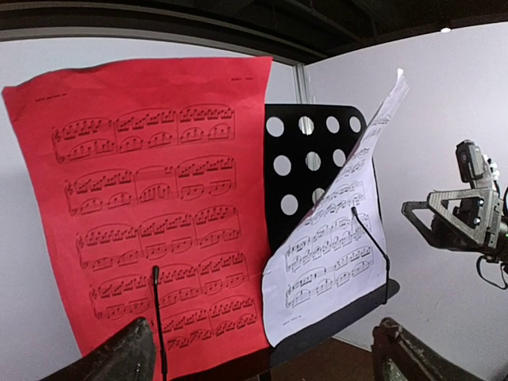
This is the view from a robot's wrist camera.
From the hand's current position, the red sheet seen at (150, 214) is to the left.
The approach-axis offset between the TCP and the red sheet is 11.9 centimetres.
